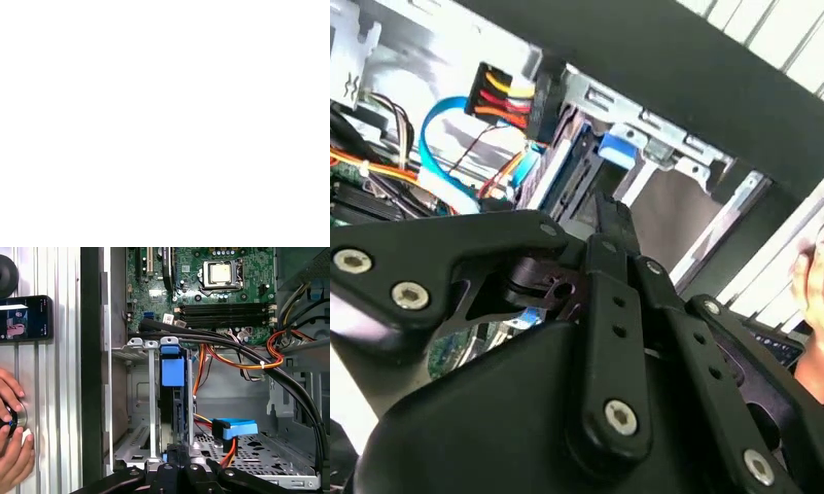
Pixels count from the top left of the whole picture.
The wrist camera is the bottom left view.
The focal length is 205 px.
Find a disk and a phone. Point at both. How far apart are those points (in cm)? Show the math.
Disk: at (173, 401), depth ≈ 20.2 cm
Phone: at (26, 317), depth ≈ 36.2 cm
Offset across the image ≈ 28.7 cm
Depth offset = 36.2 - 20.2 = 16.0 cm
Straight-line distance = √(offset across the image² + depth offset²) = √(28.7² + 16.0²) = 32.9 cm
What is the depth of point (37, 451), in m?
0.372
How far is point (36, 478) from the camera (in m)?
0.367
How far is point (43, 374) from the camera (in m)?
0.373
